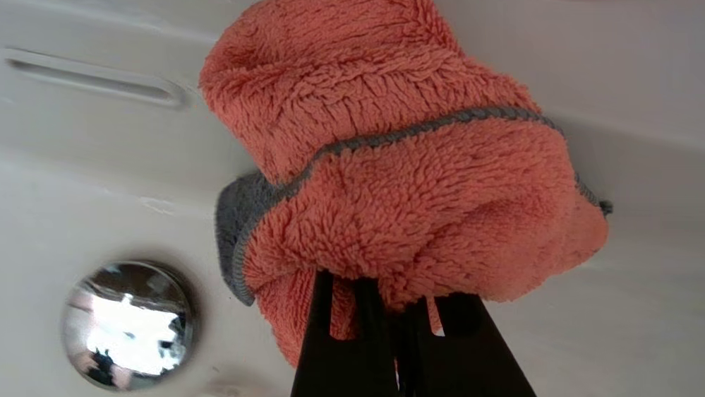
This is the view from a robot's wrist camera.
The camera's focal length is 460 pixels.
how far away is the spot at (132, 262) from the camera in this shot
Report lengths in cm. 26.9 cm.
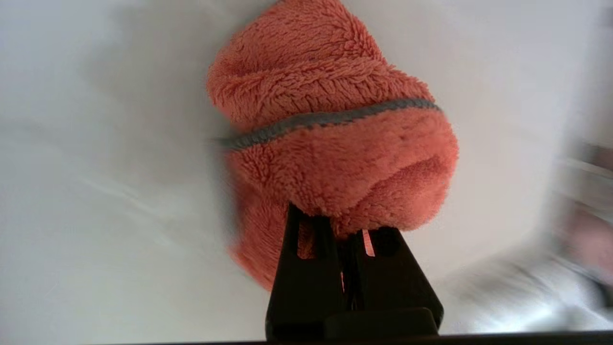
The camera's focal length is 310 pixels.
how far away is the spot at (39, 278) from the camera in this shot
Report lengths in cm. 13.0 cm.
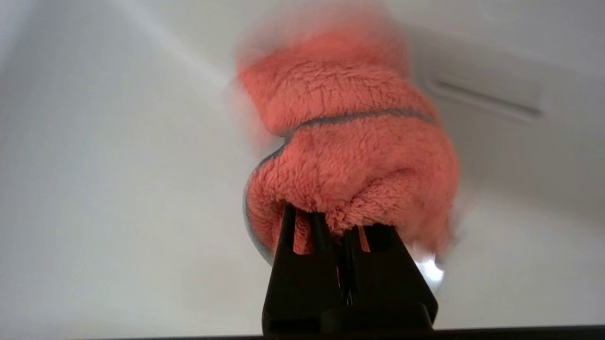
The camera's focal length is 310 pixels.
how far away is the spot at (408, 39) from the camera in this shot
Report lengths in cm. 17.2 cm.
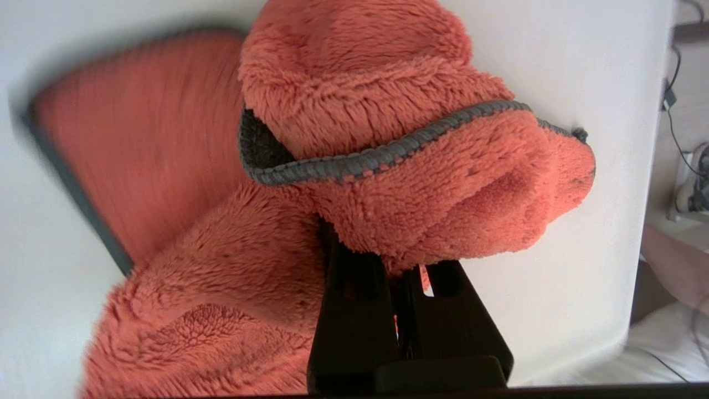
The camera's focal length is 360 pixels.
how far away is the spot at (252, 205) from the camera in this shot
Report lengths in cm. 11.1 cm.
